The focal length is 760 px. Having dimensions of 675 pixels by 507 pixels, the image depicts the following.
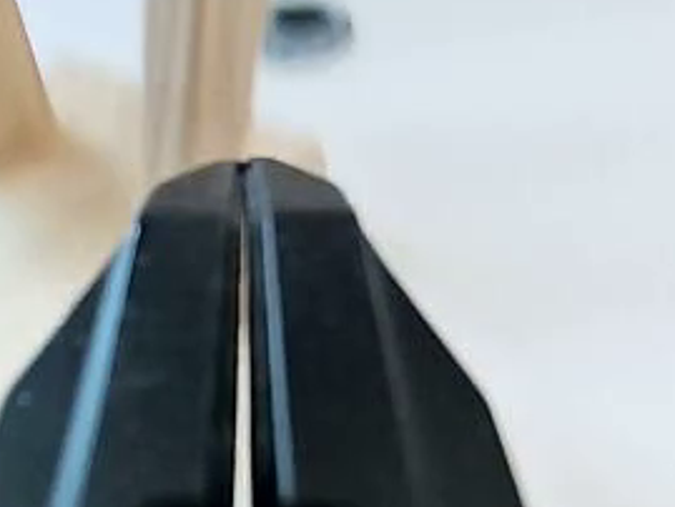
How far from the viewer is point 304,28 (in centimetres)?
35.5

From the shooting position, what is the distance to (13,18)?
248 millimetres

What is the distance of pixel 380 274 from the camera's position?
7.4 cm

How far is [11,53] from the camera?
25.4 cm

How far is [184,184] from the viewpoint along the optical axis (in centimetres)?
8.4

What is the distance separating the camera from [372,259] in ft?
0.248
